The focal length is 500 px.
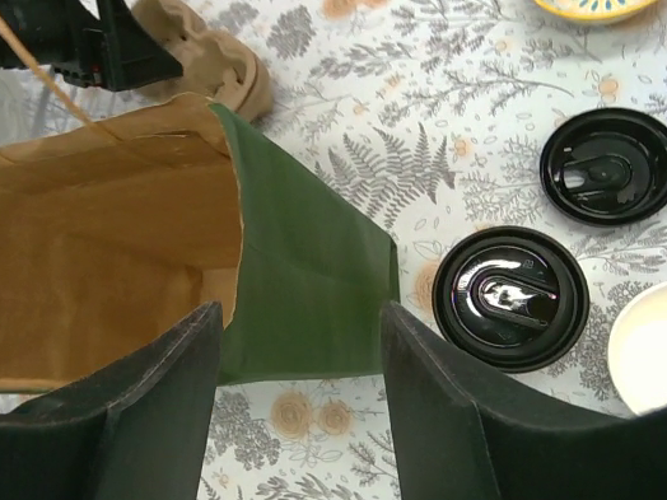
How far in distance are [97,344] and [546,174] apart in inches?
14.27

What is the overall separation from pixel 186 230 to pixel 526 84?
303 mm

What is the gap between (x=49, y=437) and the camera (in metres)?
0.049

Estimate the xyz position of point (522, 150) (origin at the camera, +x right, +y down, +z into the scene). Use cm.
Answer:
(15.3, -8.0, 41.2)

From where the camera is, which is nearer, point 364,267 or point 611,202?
point 364,267

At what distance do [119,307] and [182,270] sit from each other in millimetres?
88

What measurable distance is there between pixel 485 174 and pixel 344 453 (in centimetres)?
26.0

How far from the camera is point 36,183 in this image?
0.282 meters

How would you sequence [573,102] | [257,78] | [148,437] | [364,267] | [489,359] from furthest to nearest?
1. [257,78]
2. [573,102]
3. [364,267]
4. [489,359]
5. [148,437]

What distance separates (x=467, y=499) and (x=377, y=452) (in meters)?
0.361

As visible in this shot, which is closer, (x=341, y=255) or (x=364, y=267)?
(x=341, y=255)

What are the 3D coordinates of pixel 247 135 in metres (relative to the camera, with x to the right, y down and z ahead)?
(-0.035, -0.046, 0.200)

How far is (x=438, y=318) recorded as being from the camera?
1.036 ft

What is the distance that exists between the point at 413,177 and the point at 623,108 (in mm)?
162

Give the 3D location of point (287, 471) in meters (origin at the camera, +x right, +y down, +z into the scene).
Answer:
(-0.041, 0.194, 0.434)

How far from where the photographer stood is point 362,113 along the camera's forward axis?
0.477 meters

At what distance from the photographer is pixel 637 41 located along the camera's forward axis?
0.395 meters

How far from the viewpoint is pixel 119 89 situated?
43.2cm

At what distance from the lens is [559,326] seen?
281 mm

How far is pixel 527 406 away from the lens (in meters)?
0.076

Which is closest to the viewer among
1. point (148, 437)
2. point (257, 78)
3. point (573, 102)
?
point (148, 437)

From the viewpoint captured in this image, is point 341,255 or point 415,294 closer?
point 341,255

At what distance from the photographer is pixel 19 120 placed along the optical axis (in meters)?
0.633
